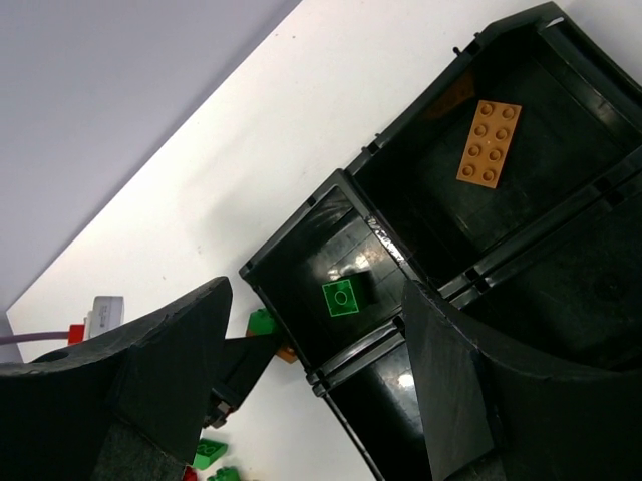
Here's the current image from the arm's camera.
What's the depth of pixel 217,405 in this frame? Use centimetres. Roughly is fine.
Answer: roughly 33cm
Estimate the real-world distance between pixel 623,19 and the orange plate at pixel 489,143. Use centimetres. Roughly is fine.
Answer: roughly 11cm
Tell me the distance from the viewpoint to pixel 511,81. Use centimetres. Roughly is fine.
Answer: roughly 30cm
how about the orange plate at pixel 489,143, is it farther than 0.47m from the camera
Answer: no
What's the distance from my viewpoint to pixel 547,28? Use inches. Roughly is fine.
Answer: roughly 10in
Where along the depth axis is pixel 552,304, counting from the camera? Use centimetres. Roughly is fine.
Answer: roughly 30cm
